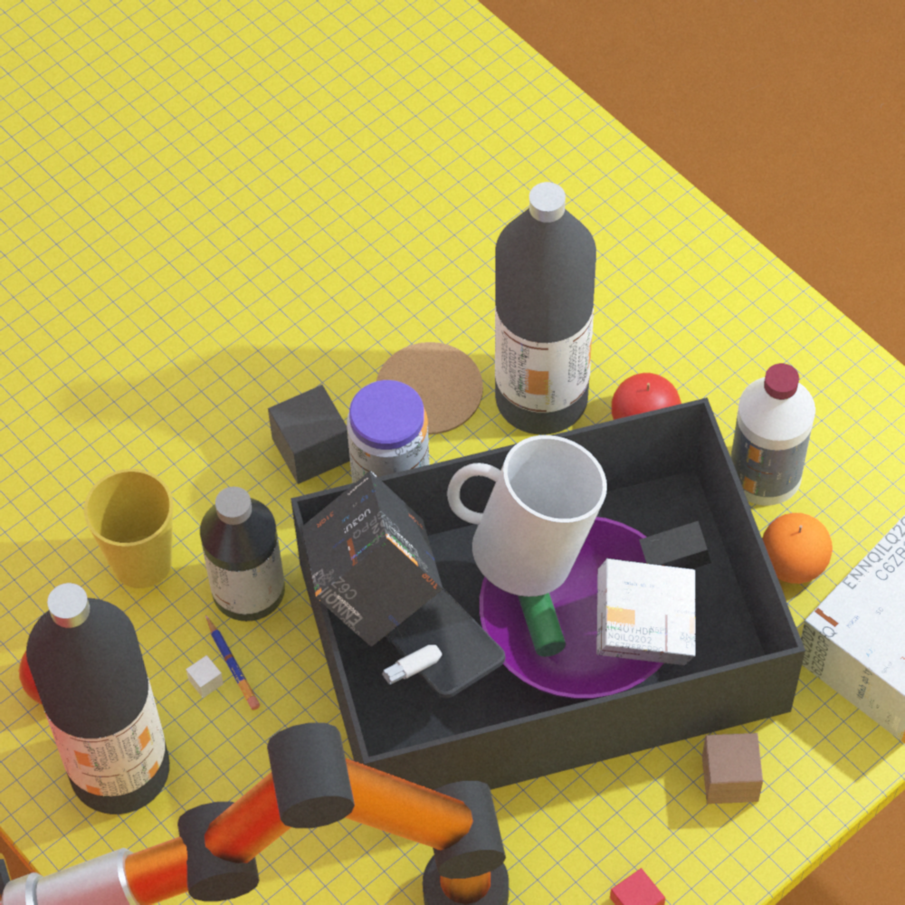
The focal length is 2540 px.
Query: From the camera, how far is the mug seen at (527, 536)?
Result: 2.13 m
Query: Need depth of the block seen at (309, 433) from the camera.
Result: 2.31 m
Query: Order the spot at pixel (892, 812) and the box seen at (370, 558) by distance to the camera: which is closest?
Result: the box seen at (370, 558)
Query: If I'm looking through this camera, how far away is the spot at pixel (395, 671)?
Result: 2.14 m
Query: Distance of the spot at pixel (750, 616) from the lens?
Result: 2.27 m
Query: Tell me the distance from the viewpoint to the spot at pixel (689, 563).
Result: 2.21 m
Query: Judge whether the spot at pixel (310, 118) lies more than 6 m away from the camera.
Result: no
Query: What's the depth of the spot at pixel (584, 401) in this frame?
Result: 2.36 m
